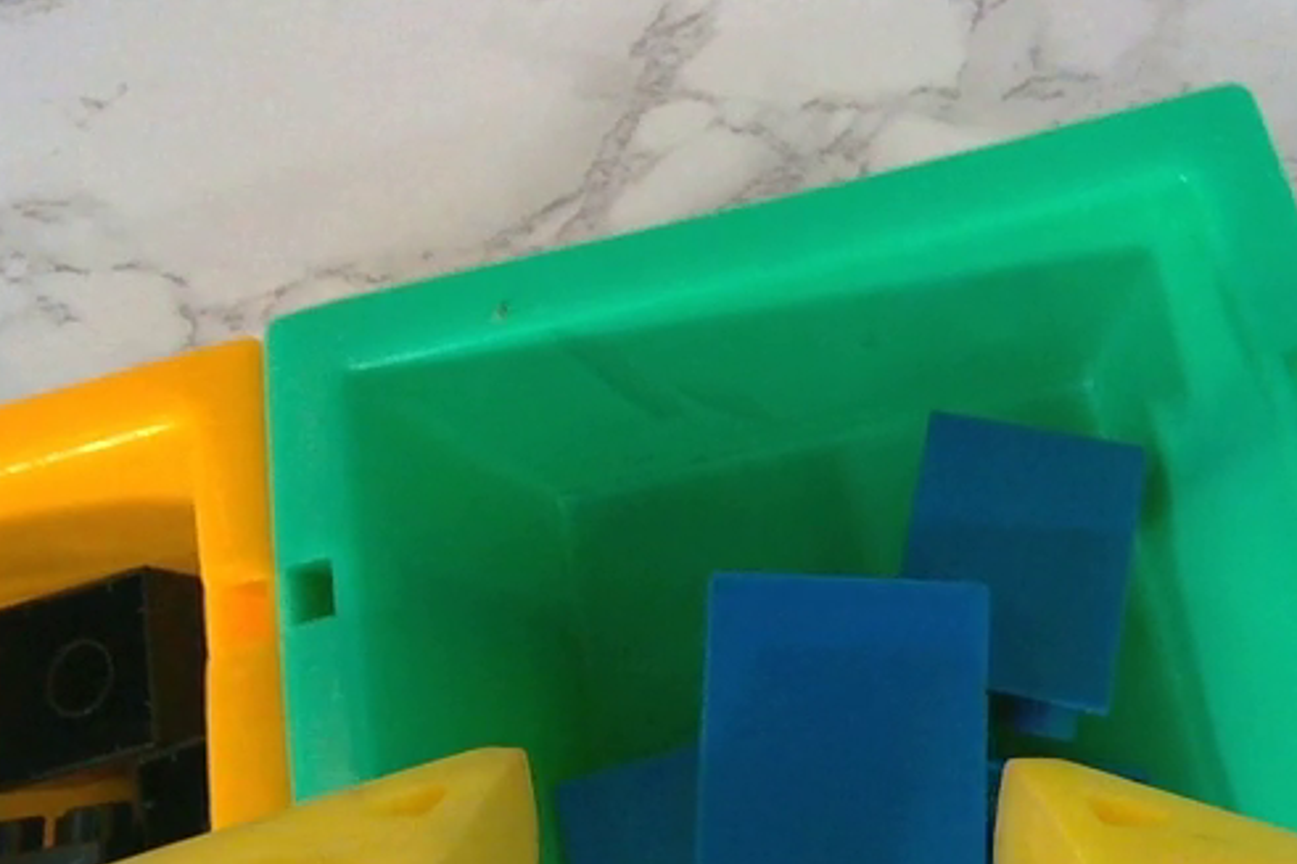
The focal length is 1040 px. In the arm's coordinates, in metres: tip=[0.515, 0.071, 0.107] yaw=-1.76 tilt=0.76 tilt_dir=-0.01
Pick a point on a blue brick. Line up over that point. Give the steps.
Blue brick: pixel (1020, 511)
Spot straight below the gripper: (802, 798)
Error right in the picture: about 0.028 m
Error up in the picture: about 0.038 m
Picture right, in the arm's axes = (cos(yaw), sin(yaw)) = (cos(-1.76), sin(-1.76)) = (-0.188, -0.982)
Picture up, in the arm's axes = (-sin(yaw), cos(yaw)) = (0.982, -0.188)
Move = error right * picture right + error up * picture up = 0.028 * (-0.188, -0.982) + 0.038 * (0.982, -0.188) = (0.032, -0.035) m
New position = tip + move = (0.515, 0.071) + (0.032, -0.035) = (0.547, 0.036) m
Distance to move = sqrt(0.032^2 + (-0.035)^2) = 0.047 m
Already lined up (within 0.02 m)? 0.047 >= 0.02, so no
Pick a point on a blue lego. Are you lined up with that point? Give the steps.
Blue lego: pixel (846, 709)
Spot straight below the gripper: (802, 798)
Error right in the picture: about 0.005 m
Error up in the picture: about 0.009 m
Picture right, in the arm's axes = (cos(yaw), sin(yaw)) = (cos(-1.76), sin(-1.76)) = (-0.188, -0.982)
Picture up, in the arm's axes = (-sin(yaw), cos(yaw)) = (0.982, -0.188)
Move = error right * picture right + error up * picture up = 0.005 * (-0.188, -0.982) + 0.009 * (0.982, -0.188) = (0.008, -0.007) m
New position = tip + move = (0.515, 0.071) + (0.008, -0.007) = (0.523, 0.064) m
Distance to move = sqrt(0.008^2 + (-0.007)^2) = 0.011 m
Lined up (within 0.02 m)? 0.011 < 0.02, so yes
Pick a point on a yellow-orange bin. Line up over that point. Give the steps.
Yellow-orange bin: pixel (122, 471)
Spot straight below the gripper: (802, 798)
Error right in the picture: about -0.090 m
Error up in the picture: about 0.040 m
Picture right, in the arm's axes = (cos(yaw), sin(yaw)) = (cos(-1.76), sin(-1.76)) = (-0.188, -0.982)
Picture up, in the arm's axes = (-sin(yaw), cos(yaw)) = (0.982, -0.188)
Move = error right * picture right + error up * picture up = -0.090 * (-0.188, -0.982) + 0.040 * (0.982, -0.188) = (0.056, 0.081) m
New position = tip + move = (0.515, 0.071) + (0.056, 0.081) = (0.571, 0.152) m
Distance to move = sqrt(0.056^2 + 0.081^2) = 0.098 m
Already lined up (within 0.02 m)? 0.098 >= 0.02, so no
